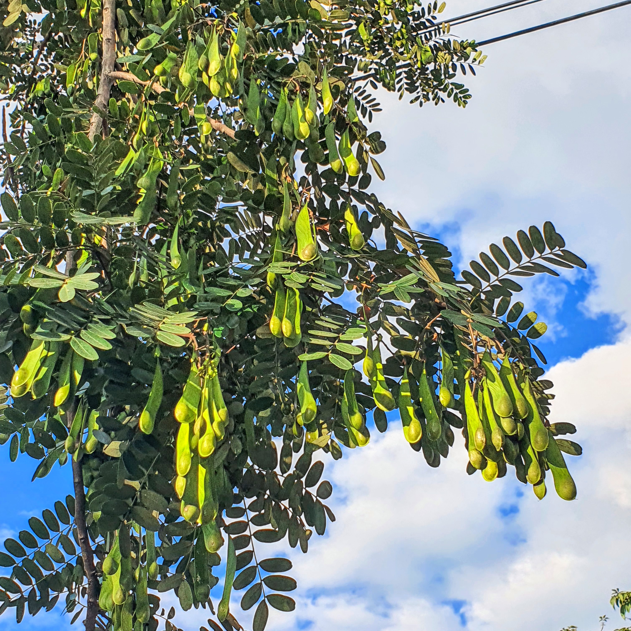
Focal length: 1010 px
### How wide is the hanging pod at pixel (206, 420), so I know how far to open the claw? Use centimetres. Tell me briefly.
1.6 cm

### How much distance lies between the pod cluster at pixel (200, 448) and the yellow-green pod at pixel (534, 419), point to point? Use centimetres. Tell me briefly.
Around 34.0 cm.

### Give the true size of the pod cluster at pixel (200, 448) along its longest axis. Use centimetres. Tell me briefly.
About 18.2 cm.

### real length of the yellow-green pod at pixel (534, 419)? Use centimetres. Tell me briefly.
I'd guess 7.6 cm.

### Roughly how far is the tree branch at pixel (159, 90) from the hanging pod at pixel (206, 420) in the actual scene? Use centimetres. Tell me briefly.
I get 52.7 cm.

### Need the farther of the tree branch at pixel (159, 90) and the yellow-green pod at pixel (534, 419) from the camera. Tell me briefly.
The tree branch lies farther out.

